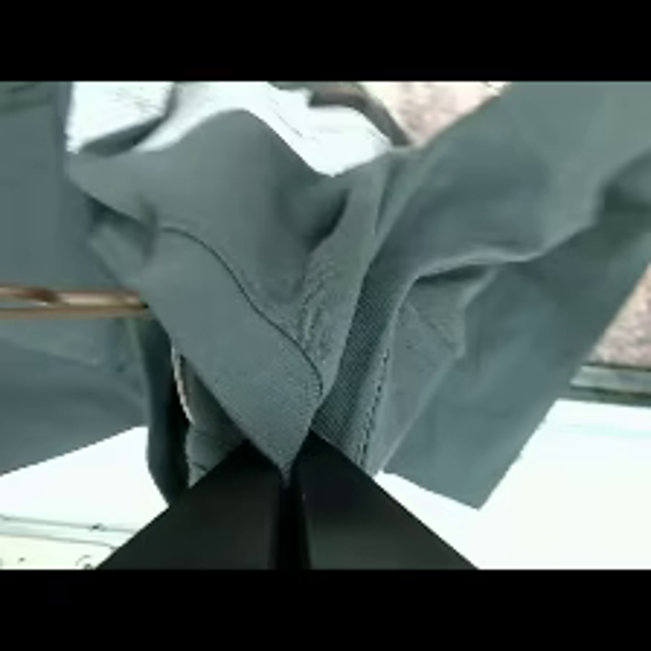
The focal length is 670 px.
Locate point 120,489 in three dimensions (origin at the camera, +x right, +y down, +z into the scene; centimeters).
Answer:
(-11.4, 9.0, 46.7)

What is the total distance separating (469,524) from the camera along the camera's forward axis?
1.475 ft

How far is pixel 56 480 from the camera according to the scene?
1.539 ft

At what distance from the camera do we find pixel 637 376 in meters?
0.417

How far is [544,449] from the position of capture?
43.5 centimetres

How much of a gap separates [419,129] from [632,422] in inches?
8.97

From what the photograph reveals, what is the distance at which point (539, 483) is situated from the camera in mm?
440

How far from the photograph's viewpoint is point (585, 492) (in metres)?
0.439

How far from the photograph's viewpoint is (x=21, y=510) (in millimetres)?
476

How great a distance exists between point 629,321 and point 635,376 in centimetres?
3.6

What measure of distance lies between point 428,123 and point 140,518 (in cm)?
32.1

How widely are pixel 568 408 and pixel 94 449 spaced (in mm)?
315

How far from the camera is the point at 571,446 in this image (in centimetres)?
43.2

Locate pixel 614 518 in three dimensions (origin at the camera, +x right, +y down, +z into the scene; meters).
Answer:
(0.218, 0.104, 0.441)

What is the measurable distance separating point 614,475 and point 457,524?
10.5 cm

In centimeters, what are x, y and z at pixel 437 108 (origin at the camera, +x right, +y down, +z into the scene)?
(8.9, -14.6, 38.5)

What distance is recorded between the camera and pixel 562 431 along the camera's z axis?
430 mm

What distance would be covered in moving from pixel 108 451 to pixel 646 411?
0.353 m
